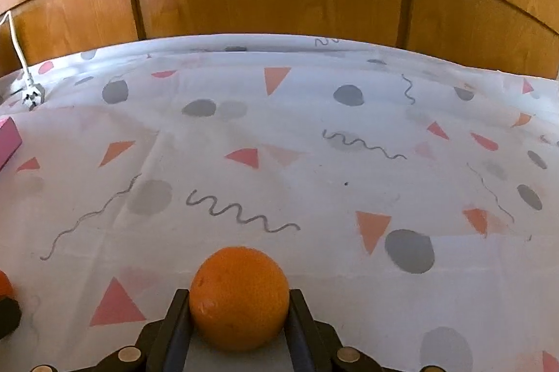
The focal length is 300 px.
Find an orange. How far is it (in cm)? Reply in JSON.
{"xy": [238, 299], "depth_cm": 9.7}
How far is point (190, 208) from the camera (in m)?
0.171
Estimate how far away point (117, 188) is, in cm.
18.6
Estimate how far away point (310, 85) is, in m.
0.252
